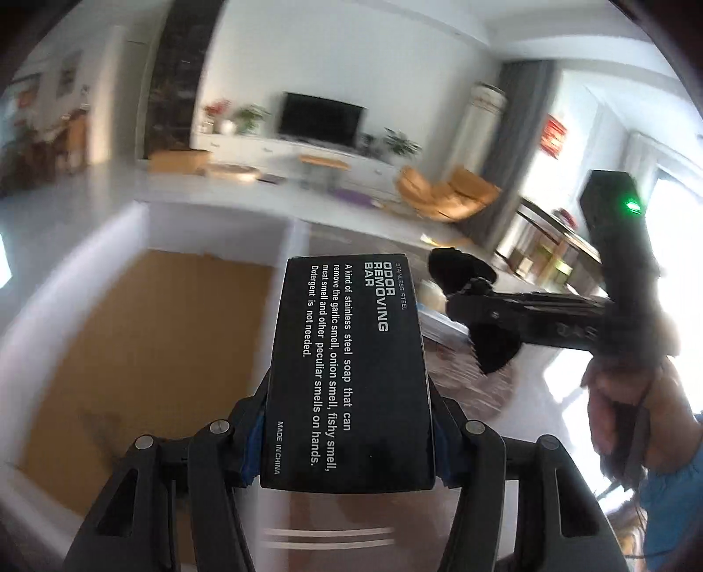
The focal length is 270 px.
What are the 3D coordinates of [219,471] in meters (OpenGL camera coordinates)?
(-0.033, -0.044, -0.056)

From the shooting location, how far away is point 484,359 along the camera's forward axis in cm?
14.6

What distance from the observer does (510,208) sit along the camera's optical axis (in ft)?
7.386

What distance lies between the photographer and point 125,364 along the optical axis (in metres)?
0.256

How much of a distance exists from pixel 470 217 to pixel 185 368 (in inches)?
119.11

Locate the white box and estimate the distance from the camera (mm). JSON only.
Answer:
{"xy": [145, 282], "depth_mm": 369}

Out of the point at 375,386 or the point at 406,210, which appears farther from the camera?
the point at 406,210

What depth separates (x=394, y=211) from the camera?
2565 mm

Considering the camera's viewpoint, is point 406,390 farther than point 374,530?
No

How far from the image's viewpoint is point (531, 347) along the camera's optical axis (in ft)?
1.730

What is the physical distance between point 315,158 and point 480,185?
1.641 meters

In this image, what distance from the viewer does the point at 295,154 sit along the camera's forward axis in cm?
254.1

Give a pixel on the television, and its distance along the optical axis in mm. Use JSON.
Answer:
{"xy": [321, 115], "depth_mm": 2421}

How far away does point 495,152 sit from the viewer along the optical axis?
224.7 cm

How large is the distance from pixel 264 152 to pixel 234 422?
3060 mm

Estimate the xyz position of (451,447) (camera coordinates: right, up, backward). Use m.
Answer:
(0.032, -0.043, -0.069)

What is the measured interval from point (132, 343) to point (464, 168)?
2.960 metres

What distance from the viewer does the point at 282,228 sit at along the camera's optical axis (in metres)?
0.428

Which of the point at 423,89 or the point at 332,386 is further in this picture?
the point at 423,89
